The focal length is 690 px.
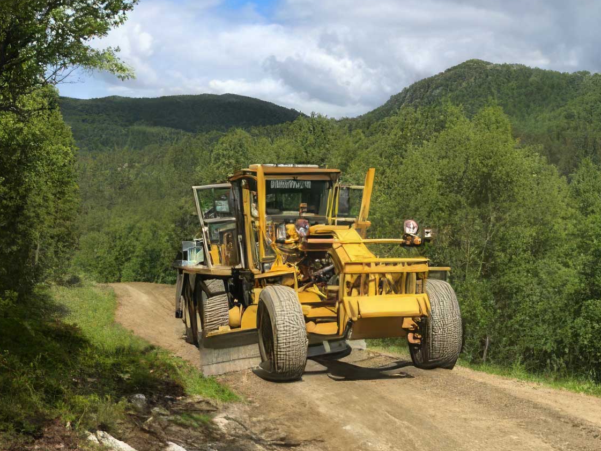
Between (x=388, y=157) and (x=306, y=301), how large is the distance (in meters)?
52.7

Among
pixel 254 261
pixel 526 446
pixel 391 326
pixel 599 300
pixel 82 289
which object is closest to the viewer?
pixel 526 446

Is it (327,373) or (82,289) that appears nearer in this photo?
(327,373)

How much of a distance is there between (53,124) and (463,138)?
1996 cm

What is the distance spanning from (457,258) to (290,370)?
69.7 ft

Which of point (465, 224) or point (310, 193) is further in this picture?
point (465, 224)

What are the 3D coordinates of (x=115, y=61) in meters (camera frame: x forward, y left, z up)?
(13.39, 3.50, 3.11)

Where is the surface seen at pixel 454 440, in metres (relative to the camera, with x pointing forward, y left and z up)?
(7.26, -1.64, -2.27)

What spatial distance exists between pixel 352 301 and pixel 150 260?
72.4 metres

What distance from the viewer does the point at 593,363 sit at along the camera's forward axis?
67.8 ft

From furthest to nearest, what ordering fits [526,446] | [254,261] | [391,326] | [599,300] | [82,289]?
[82,289]
[599,300]
[254,261]
[391,326]
[526,446]

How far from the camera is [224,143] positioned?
2884 inches

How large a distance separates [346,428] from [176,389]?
2383 mm

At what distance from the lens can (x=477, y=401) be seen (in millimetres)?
8820

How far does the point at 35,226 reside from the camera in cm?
2224

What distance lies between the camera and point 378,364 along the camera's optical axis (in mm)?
11796

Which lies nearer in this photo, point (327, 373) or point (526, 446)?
point (526, 446)

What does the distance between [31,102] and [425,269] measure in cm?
1332

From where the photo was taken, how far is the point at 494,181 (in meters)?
30.4

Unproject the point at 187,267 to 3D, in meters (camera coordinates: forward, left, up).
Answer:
(13.28, 2.12, -0.80)

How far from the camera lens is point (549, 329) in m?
22.6

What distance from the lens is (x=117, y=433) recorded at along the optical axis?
6.14 metres

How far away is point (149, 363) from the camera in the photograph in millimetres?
10095
